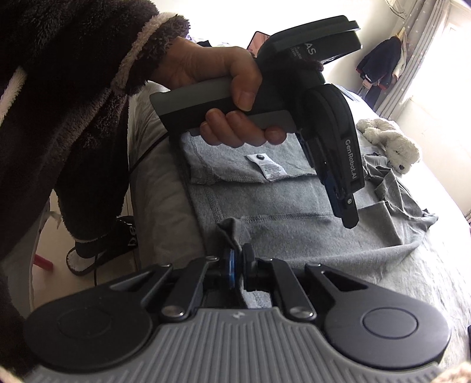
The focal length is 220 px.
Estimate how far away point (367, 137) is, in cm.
61.0
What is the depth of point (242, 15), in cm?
129.1
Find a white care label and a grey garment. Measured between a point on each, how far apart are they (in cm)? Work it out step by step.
White care label: at (269, 166), depth ≈ 24.5 cm
Grey garment: at (279, 211), depth ≈ 21.1 cm
Offset in the image plane ≈ 4.9 cm
Depth offset = 24.5 - 21.1 = 3.4 cm
Total distance = √(offset in the image plane² + depth offset²) = √(4.9² + 3.4²) = 6.0 cm
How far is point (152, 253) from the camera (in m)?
0.167
